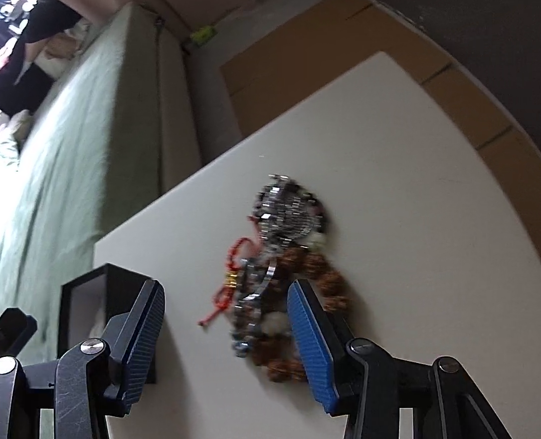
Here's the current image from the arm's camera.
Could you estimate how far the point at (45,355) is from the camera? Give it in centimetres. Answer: 37.1
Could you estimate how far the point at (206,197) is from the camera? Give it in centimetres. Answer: 30.7
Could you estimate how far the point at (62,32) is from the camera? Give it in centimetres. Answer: 113.1
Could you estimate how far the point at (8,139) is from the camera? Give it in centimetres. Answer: 113.9
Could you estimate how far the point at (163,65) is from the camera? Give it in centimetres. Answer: 98.8
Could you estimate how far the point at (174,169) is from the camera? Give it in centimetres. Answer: 70.8
